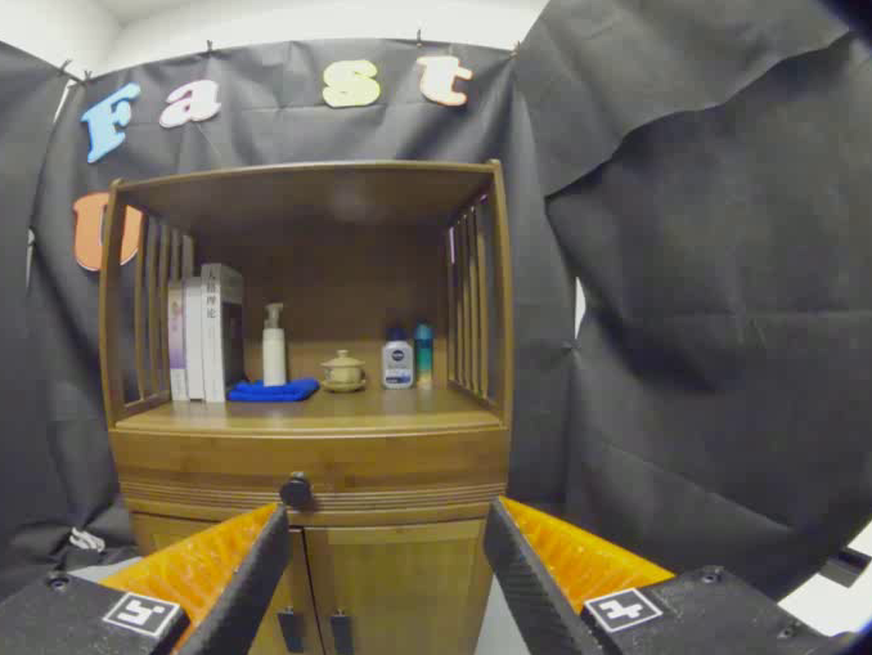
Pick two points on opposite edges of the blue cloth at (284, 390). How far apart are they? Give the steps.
Physical size ≈ 16.2 cm
Edge pixels: (227, 394), (316, 388)
Size in pixels = √((316 - 227)² + (394 - 388)²) = 89 px
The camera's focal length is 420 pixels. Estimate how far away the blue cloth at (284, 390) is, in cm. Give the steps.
Depth = focal length × physical size / size in pixels = 420 × 16.2 / 89 = 76.4 cm
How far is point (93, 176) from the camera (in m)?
1.032
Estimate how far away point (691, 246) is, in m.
0.616
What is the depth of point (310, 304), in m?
0.848
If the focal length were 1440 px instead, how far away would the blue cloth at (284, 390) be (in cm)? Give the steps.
Depth = focal length × physical size / size in pixels = 1440 × 16.2 / 89 = 262.1 cm
